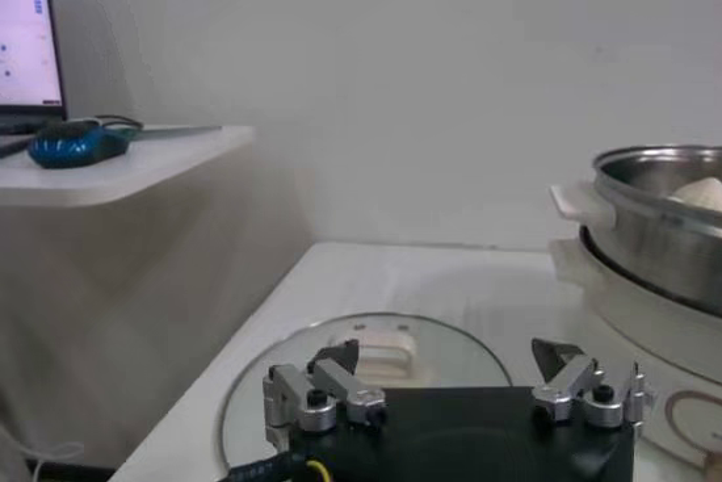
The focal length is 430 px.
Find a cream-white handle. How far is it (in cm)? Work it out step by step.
Location: (582, 205)
Endpoints: (555, 204), (612, 204)
Apparent size = 612 - 555 = 57 px
True size: about 4.6 cm
Distance = focal length * true size / apparent size = 430 * 4.6 / 57 = 34.7 cm
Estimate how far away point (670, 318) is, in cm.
32.3
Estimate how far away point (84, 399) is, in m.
1.01
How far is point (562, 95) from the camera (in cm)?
65.3
